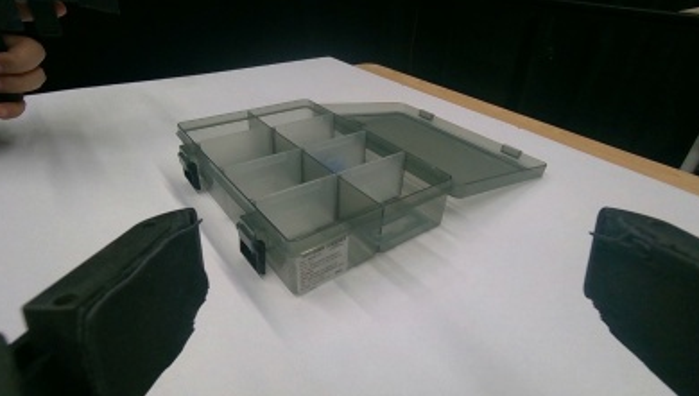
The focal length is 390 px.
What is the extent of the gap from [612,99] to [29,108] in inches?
77.98

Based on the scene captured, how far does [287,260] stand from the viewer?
21.2 centimetres

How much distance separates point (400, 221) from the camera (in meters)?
0.251

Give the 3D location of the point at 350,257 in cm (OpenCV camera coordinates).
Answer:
(0.1, 3.6, 23.8)

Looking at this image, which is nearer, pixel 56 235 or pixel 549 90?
pixel 56 235

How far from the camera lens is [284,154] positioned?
0.945 feet

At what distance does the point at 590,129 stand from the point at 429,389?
1999 mm

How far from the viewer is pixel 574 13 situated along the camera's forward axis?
1067 mm

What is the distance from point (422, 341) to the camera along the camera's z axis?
0.663 ft

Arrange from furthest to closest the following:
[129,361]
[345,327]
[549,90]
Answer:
[549,90], [345,327], [129,361]

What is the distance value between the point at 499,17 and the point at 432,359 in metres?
1.431

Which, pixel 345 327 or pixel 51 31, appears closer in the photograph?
pixel 345 327

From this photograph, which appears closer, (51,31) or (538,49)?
(51,31)

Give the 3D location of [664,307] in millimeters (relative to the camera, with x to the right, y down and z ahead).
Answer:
(56, 20, 68)

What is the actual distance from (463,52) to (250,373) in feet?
4.894

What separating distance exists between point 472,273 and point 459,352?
62 millimetres

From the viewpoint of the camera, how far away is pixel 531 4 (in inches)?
45.49

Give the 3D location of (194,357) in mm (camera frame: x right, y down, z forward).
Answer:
(-75, 77, 189)

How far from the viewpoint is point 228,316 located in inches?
8.32

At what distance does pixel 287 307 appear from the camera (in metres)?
0.218

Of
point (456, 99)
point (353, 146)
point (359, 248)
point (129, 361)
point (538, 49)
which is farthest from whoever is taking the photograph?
point (538, 49)

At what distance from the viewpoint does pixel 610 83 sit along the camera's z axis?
1668 mm

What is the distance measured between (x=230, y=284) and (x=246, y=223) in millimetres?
37
